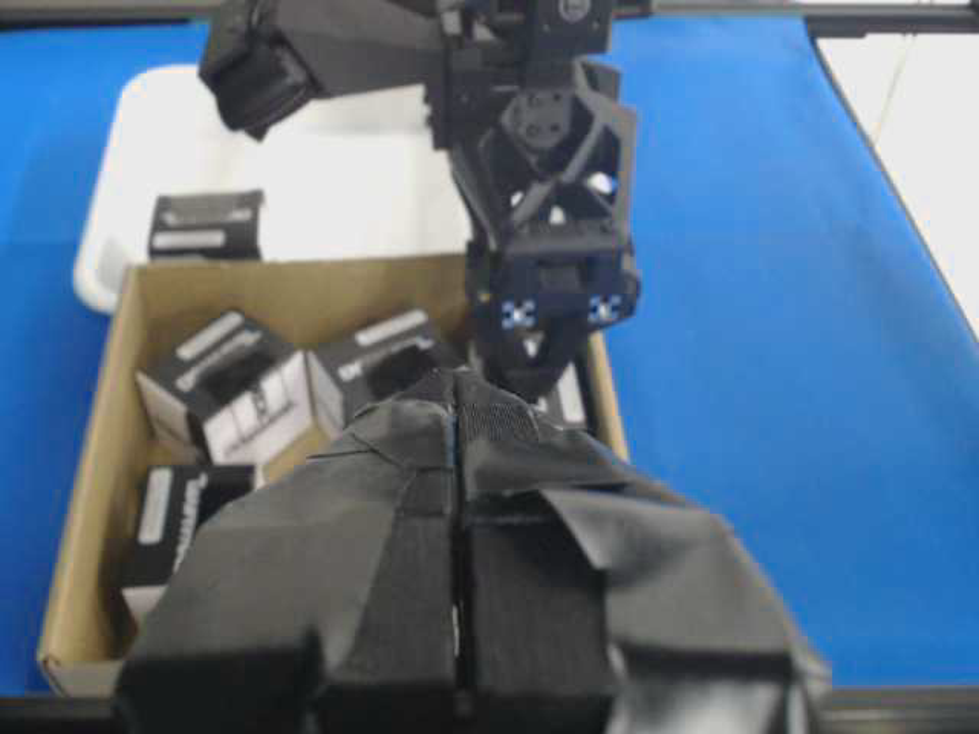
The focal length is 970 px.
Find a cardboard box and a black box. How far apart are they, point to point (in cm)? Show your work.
Cardboard box: pixel (314, 302), depth ≈ 49.2 cm
Black box: pixel (358, 370), depth ≈ 45.3 cm
Gap across the image ≈ 4.4 cm
Depth gap = 49.2 − 45.3 = 3.9 cm
Total distance = √(gap across the image² + depth gap²) = √(4.4² + 3.9²) = 5.9 cm
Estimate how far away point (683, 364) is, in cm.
52.8
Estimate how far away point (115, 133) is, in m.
0.58
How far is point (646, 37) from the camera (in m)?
0.75
